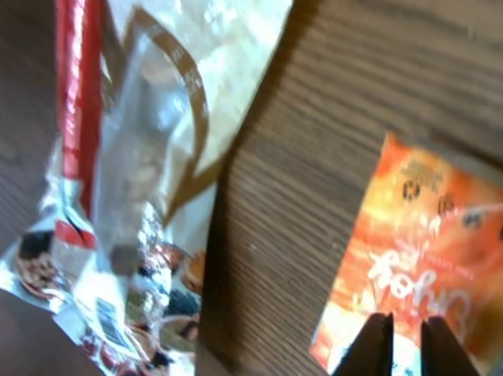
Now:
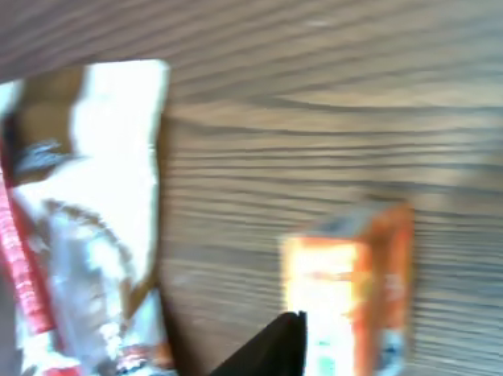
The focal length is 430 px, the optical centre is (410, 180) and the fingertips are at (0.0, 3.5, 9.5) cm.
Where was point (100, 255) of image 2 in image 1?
[175, 114]
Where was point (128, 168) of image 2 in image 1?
[252, 12]
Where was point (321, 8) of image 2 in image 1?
out of view
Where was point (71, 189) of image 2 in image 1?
[176, 13]
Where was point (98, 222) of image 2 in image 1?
[189, 70]
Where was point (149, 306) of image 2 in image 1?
[204, 204]
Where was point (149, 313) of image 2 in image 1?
[201, 212]
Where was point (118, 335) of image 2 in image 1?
[157, 223]
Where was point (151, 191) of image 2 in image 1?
[264, 56]
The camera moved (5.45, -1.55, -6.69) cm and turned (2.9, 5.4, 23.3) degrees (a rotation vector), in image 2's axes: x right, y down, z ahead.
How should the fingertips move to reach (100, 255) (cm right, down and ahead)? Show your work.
In image 1: (175, 114)
Lens distortion: small, but the point shifts too little to triangulate reliably
Depth ≈ 21.5 cm
Right of the camera ≈ -15.7 cm
Down from the camera ≈ 3.8 cm
From the fingertips = (right, down, depth) − fingertips = (-15.7, 3.8, 21.5) − (0.0, 3.5, 9.5) = (-15.7, 0.3, 12.0) cm
Is that point where the fingertips would close? no
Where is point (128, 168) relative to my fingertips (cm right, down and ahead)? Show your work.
In image 1: (252, 12)
Lens distortion: small
With the camera's turn undone = (252, 12) rotated by (-2.9, -5.4, -23.3) degrees = (156, 115)
Shift in y = 115 − 168 = -53 px
Pixels from centre = 115 − 180 = -65 px
Depth = (focal length × move down − pixels from centre × move ahead) ÷ shift = (430 × (-1.55) − (-65) × (-6.69)) ÷ (-53) = (-666.5 − 434.85) ÷ (-53) = -1101.35 ÷ (-53) = 20.8 cm
Right of the camera ≈ -13.8 cm
Down from the camera ≈ -0.6 cm
From the fingertips = (right, down, depth) − fingertips = (-13.8, -0.6, 20.8) − (0.0, 3.5, 9.5) = (-13.8, -4.1, 11.3) cm
Is that point where the fingertips would close? no
